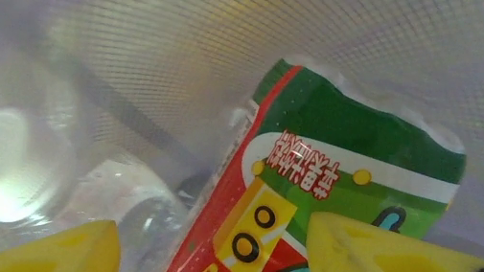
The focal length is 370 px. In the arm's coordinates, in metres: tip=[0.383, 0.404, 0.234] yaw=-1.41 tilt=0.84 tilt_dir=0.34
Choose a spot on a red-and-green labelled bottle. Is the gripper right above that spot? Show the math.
Red-and-green labelled bottle: pixel (328, 184)
Where the gripper would land: (220, 235)
Gap right in the picture ~ 0.029 m
Gap up in the picture ~ 0.011 m
Picture right, in the arm's axes = (cos(yaw), sin(yaw)) = (cos(-1.41), sin(-1.41)) = (0.160, -0.987)
Picture up, in the arm's axes = (-sin(yaw), cos(yaw)) = (0.987, 0.160)
Move = gap right * picture right + gap up * picture up = 0.029 * (0.160, -0.987) + 0.011 * (0.987, 0.160) = (0.015, -0.027) m
Goal = tip + move = (0.383, 0.404) + (0.015, -0.027) = (0.398, 0.377) m
Length of the move = sqrt(0.015**2 + (-0.027)**2) = 0.031 m
Lined up (within 0.02 m)? 0.031 >= 0.02, so no
